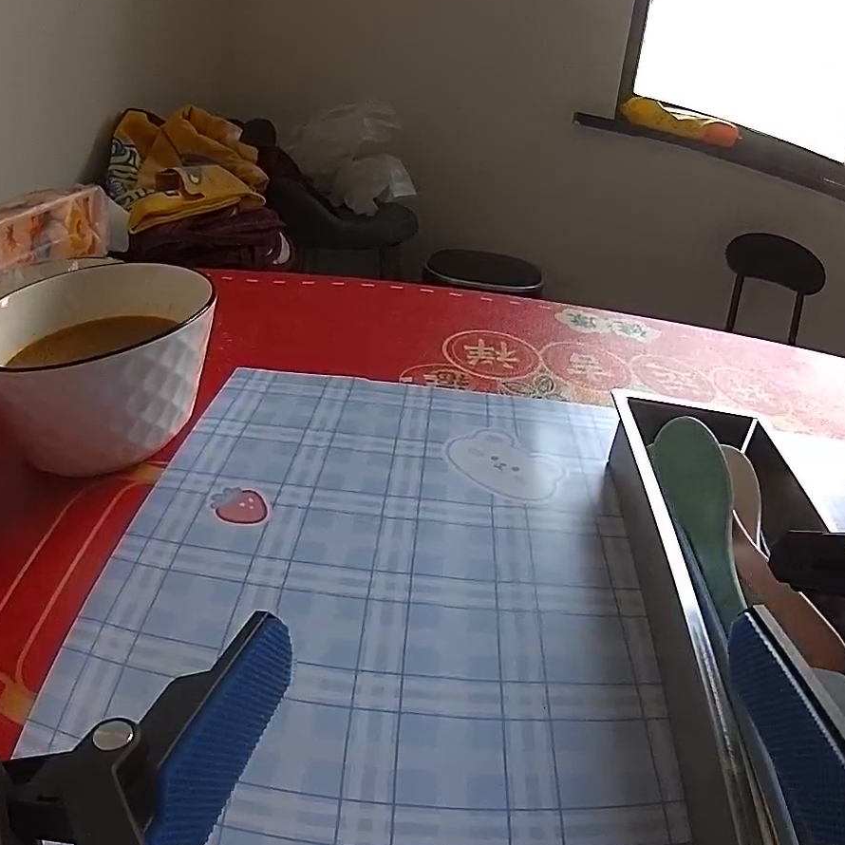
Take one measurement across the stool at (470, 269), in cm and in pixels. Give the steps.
Actual span ≈ 22.6 cm
Edge pixels: (425, 264), (542, 278)
Span in the image = √((542 − 425)² + (278 − 264)²) = 118 px
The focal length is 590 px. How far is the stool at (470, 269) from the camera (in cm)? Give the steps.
Distance = focal length × actual span / span in the image = 590 × 22.6 / 118 = 113.0 cm
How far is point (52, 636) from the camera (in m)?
0.166
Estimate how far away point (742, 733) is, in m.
0.144
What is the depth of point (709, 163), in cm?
111.9
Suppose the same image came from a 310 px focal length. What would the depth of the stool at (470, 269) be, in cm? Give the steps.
Distance = focal length × actual span / span in the image = 310 × 22.6 / 118 = 59.4 cm
